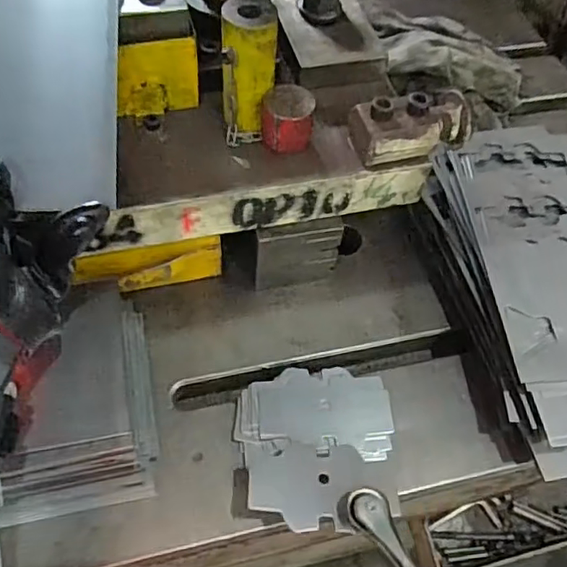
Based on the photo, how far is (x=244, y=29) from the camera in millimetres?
395

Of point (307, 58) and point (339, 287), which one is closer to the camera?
point (307, 58)

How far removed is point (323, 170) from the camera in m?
0.458

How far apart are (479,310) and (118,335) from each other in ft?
0.982

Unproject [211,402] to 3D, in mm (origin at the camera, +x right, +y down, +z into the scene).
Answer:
(-63, 104, 507)

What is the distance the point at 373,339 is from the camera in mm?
534

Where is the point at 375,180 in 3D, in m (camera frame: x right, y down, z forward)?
(0.075, -0.083, 0.469)

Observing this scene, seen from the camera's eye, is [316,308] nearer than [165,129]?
No

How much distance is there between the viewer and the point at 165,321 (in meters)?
0.514

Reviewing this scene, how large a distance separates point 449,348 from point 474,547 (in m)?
0.289

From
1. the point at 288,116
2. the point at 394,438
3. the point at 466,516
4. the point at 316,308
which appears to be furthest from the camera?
the point at 466,516

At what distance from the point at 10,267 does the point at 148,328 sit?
7.38 inches

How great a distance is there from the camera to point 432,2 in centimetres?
87.0

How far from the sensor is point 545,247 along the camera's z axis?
515 mm

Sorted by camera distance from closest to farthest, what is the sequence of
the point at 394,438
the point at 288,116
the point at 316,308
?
the point at 288,116, the point at 394,438, the point at 316,308

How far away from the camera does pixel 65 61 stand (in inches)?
15.64

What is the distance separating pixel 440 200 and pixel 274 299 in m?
0.186

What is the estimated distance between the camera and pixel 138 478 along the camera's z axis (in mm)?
432

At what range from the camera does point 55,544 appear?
41.6 centimetres

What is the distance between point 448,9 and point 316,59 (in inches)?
19.50

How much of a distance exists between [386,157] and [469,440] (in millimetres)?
243

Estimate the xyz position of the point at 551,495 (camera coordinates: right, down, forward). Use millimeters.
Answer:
(333, 263, 726)

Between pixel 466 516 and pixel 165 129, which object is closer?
pixel 165 129
